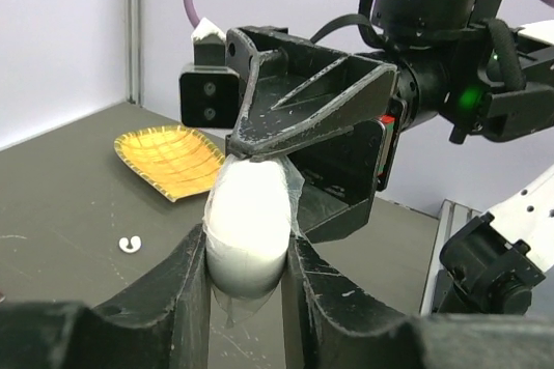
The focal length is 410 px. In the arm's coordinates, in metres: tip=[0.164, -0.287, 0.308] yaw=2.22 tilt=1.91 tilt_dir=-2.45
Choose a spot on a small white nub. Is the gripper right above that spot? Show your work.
Small white nub: pixel (126, 240)
Spot straight below the gripper: (247, 234)
Offset right in the picture: about -0.137 m
Offset up in the picture: about 0.309 m
Picture right, in the arm's axes = (cos(yaw), sin(yaw)) = (cos(2.22), sin(2.22)) = (-0.605, 0.797)
Picture up, in the arm's axes = (-sin(yaw), cos(yaw)) = (-0.797, -0.605)
Move = offset right * picture right + offset up * picture up = -0.137 * (-0.605, 0.797) + 0.309 * (-0.797, -0.605) = (-0.163, -0.296) m
New position = tip + move = (0.164, -0.287) + (-0.163, -0.296) = (0.001, -0.583) m
Distance to move = sqrt((-0.163)^2 + (-0.296)^2) = 0.338 m
Lined up (within 0.02 m)? 0.338 >= 0.02, so no
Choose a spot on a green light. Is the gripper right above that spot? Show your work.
Green light: pixel (469, 98)
Spot straight below the gripper: (247, 234)
Offset right in the picture: about 0.138 m
Offset up in the picture: about 0.130 m
Picture right, in the arm's axes = (cos(yaw), sin(yaw)) = (cos(2.22), sin(2.22)) = (-0.605, 0.797)
Picture up, in the arm's axes = (-sin(yaw), cos(yaw)) = (-0.797, -0.605)
Move = offset right * picture right + offset up * picture up = 0.138 * (-0.605, 0.797) + 0.130 * (-0.797, -0.605) = (-0.187, 0.031) m
New position = tip + move = (0.164, -0.287) + (-0.187, 0.031) = (-0.023, -0.256) m
Distance to move = sqrt((-0.187)^2 + 0.031^2) = 0.190 m
Lined up (within 0.02 m)? 0.190 >= 0.02, so no
